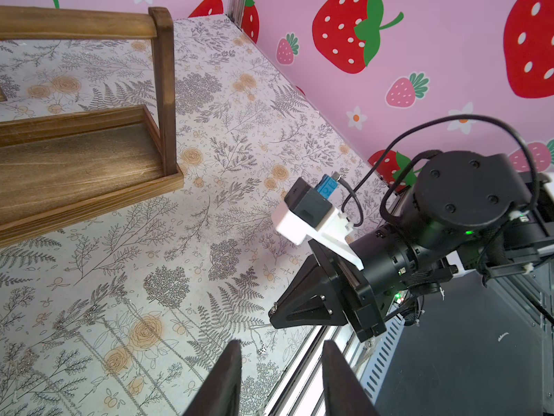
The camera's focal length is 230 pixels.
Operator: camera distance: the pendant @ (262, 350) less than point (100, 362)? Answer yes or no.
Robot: No
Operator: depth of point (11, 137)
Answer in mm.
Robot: It's roughly 354 mm from the lens.
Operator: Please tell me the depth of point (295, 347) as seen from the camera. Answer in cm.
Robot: Roughly 37.1 cm from the viewpoint.
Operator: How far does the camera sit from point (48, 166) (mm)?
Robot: I'd estimate 370 mm.
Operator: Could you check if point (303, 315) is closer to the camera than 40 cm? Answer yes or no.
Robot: Yes
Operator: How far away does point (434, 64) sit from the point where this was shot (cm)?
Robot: Depth: 49.4 cm.
